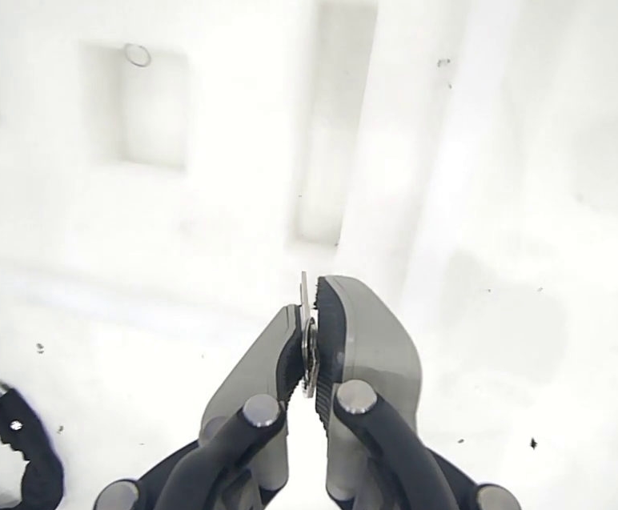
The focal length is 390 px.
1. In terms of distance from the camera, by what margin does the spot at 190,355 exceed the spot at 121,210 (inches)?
2.4
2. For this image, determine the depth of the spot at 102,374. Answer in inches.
10.8
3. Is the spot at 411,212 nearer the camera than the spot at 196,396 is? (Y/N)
Y
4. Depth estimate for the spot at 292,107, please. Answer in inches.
6.3
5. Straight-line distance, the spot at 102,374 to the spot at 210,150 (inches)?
7.8
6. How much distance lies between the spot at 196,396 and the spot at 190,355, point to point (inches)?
1.3
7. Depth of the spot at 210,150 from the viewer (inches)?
6.9
